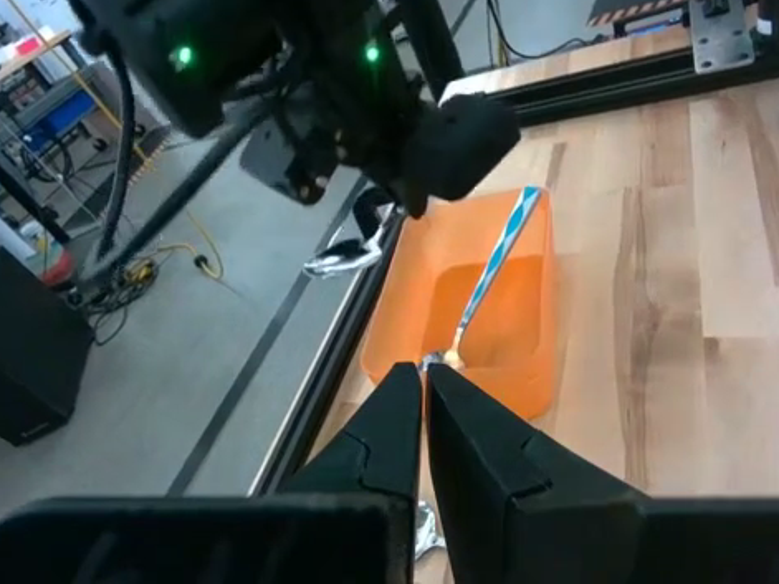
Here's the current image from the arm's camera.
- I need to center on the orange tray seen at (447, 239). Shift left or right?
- right
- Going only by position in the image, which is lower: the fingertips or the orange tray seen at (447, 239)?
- the fingertips
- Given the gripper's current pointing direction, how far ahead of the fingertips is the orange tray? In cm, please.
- 38.7 centimetres
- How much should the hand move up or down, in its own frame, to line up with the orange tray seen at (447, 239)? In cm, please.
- down by 6.9 centimetres
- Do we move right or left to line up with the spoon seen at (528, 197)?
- right
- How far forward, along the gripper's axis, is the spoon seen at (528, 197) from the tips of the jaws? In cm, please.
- 33.6 centimetres
